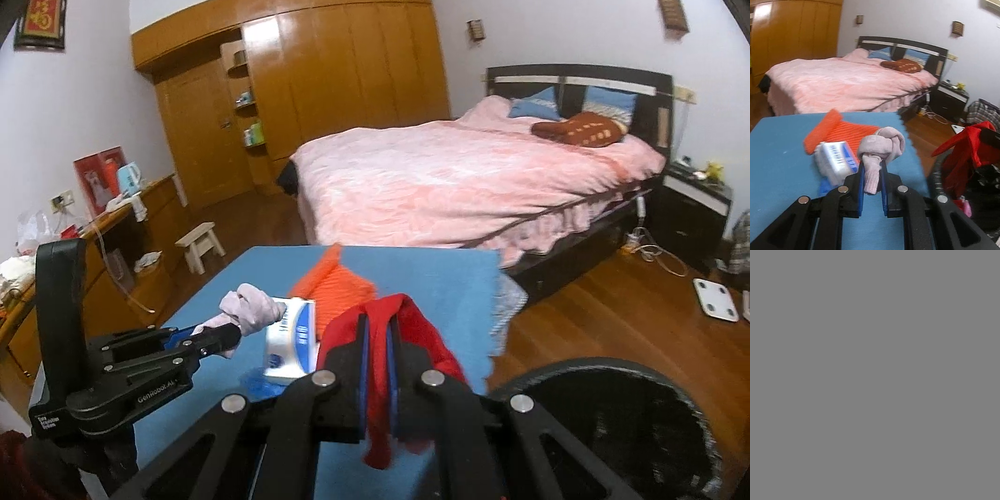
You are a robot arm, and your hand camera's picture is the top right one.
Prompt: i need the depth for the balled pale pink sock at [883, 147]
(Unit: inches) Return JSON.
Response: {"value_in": 4.5}

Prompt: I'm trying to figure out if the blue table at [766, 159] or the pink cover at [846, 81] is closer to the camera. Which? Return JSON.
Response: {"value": "blue table"}

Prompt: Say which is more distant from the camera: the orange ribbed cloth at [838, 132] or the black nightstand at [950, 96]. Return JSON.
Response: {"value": "black nightstand"}

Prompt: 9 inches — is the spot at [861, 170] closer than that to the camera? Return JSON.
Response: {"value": true}

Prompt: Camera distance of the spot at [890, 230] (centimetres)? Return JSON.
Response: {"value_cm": 17.8}

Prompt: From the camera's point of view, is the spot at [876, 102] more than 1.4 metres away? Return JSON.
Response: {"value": false}

